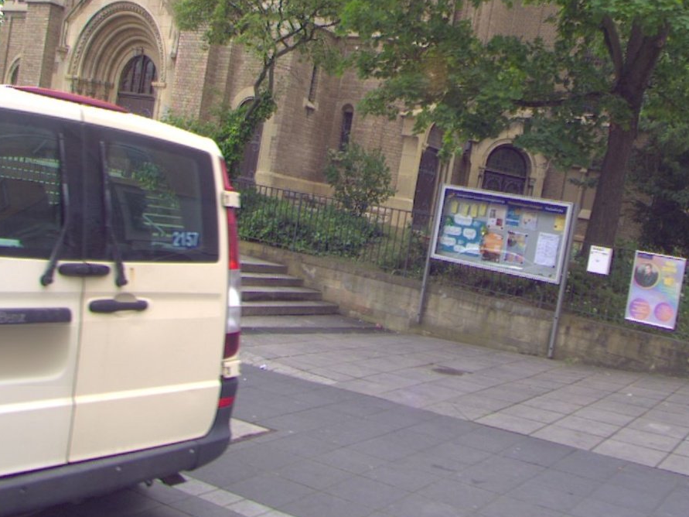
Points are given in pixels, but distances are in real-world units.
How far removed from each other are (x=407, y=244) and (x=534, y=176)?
638 inches

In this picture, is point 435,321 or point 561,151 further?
point 435,321

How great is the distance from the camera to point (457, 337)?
11020 mm

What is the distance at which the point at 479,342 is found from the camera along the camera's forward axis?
35.4 feet

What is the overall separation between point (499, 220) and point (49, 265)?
854 cm

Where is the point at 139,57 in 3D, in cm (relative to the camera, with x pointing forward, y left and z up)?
(2302, 601, 572)

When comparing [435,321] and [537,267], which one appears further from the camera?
[435,321]

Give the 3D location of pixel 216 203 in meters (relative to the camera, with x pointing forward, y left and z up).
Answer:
(3.50, 0.57, 0.24)

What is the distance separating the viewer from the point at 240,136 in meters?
14.5

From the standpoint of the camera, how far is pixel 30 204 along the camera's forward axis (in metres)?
2.96

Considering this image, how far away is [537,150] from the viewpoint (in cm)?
962

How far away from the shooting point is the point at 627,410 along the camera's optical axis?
7.28 m

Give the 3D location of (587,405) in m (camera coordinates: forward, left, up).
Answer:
(7.39, -2.40, -1.40)

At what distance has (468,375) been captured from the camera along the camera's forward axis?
27.8 ft

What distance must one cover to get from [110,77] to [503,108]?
56.6 feet

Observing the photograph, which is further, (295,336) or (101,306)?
(295,336)

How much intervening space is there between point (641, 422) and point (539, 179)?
21.1m

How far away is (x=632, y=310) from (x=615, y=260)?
2.33 m

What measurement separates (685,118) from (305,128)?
10451 mm

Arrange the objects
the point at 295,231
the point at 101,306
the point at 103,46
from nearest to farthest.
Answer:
1. the point at 101,306
2. the point at 295,231
3. the point at 103,46

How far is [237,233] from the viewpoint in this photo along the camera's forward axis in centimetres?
362

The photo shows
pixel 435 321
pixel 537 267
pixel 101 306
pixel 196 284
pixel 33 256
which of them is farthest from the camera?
pixel 435 321

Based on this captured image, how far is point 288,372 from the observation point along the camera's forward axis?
768 centimetres
